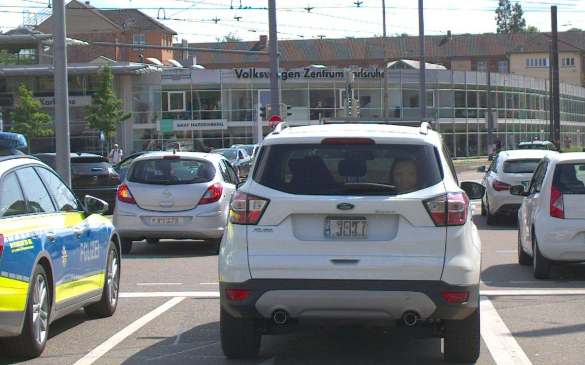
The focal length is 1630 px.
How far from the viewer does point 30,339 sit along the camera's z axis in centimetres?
1108

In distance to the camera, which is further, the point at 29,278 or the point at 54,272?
the point at 54,272

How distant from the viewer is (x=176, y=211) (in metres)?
23.1

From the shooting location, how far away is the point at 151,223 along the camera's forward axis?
2308 cm

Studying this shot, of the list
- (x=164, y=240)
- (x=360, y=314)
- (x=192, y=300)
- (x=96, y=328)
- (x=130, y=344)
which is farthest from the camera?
(x=164, y=240)

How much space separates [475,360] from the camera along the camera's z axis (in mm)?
10989

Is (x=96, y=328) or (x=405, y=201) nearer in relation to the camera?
(x=405, y=201)

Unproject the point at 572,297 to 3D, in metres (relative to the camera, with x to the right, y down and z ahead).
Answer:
(2.90, 1.18, 17.00)

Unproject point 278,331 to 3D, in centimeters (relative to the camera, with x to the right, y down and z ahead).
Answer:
(-9, 103, 1134)

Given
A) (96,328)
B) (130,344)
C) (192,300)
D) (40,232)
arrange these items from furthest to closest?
(192,300)
(96,328)
(130,344)
(40,232)

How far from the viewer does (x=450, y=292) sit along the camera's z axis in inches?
414

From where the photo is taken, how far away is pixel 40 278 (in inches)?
440

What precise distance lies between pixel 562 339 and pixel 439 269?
9.96 ft

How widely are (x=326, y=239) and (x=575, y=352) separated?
2.71 meters

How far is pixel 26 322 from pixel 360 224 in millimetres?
2380

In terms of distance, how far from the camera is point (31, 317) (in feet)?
36.1

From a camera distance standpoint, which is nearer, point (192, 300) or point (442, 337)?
point (442, 337)

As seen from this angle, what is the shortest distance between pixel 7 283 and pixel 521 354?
388 centimetres

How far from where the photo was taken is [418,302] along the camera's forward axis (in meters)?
10.5

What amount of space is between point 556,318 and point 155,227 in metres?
9.20

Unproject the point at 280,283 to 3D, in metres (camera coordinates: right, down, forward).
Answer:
(-0.08, 0.65, 10.56)

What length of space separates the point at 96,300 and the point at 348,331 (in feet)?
10.2

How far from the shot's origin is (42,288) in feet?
37.3
